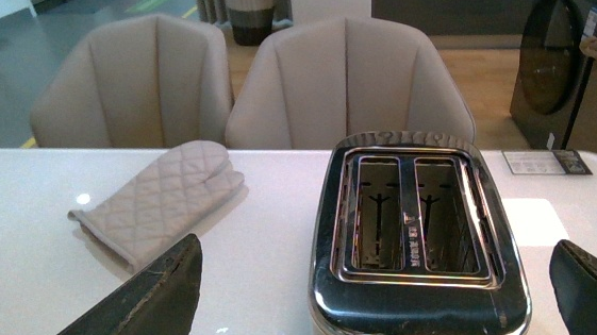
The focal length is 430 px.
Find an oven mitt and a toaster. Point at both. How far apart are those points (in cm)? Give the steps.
Oven mitt: at (193, 179), depth ≈ 66.6 cm
Toaster: at (419, 303), depth ≈ 26.9 cm
Gap across the image ≈ 28.8 cm
Depth gap = 66.6 − 26.9 = 39.7 cm
Total distance = √(gap across the image² + depth gap²) = √(28.8² + 39.7²) = 49.0 cm
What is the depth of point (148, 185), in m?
0.65
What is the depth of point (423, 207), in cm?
42.6
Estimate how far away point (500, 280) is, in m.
0.28
